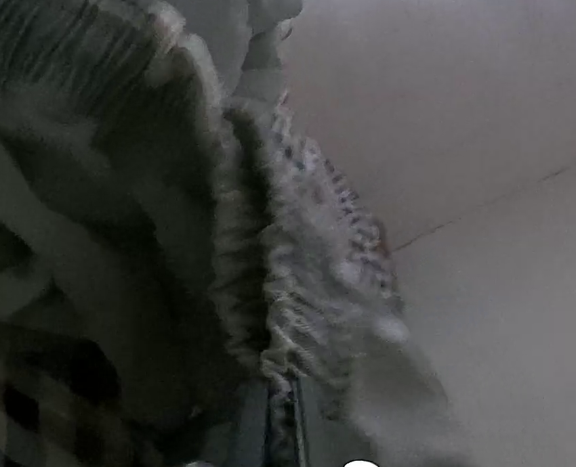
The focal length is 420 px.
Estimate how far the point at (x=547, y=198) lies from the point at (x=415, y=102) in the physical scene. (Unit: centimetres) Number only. 82.7
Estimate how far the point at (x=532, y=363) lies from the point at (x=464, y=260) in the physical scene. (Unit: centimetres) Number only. 54.1
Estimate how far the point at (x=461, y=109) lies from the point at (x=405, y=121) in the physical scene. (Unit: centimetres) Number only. 24.9
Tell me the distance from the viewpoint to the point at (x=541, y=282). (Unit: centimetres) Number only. 139.2
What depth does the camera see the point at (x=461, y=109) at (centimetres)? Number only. 148.3
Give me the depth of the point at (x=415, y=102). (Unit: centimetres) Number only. 143.0
